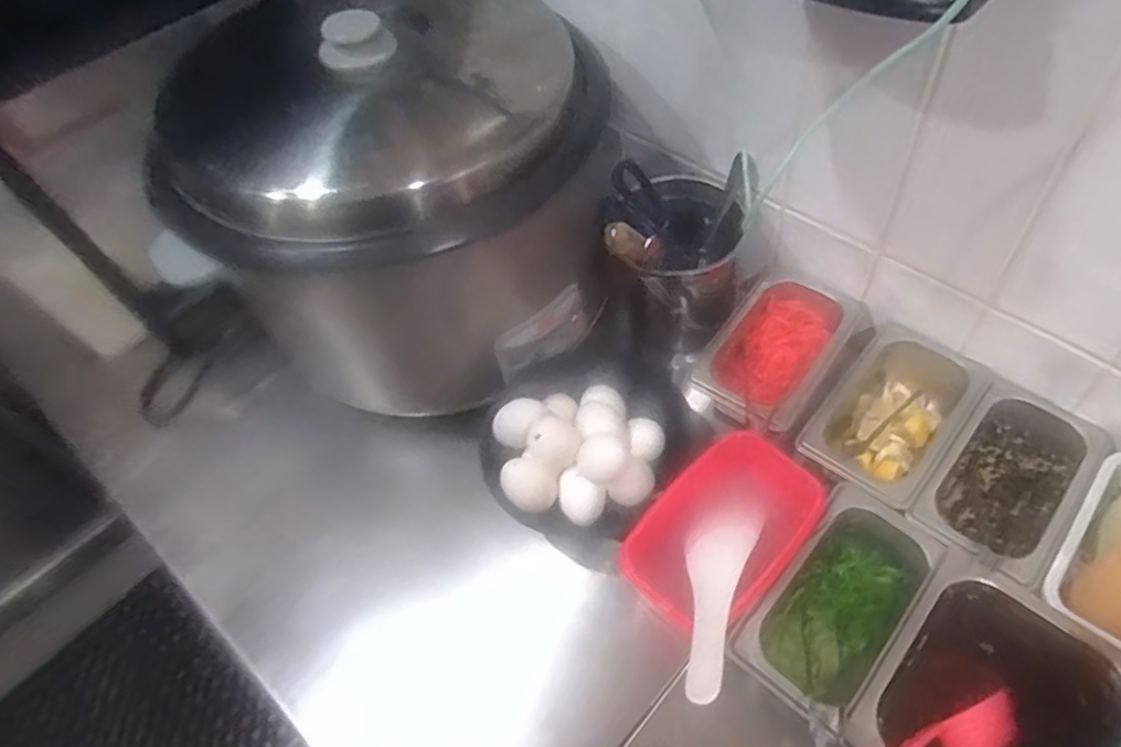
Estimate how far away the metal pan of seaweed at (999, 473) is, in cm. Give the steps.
Opposite edges: (1057, 408), (974, 561)
Actual span ≈ 14.7 cm
Apparent span = sqrt((1057 - 974)^2 + (561 - 408)^2) = 174 px
Focal length ≈ 700 px
Distance = focal length * actual span / apparent span = 700 * 14.7 / 174 = 59.1 cm
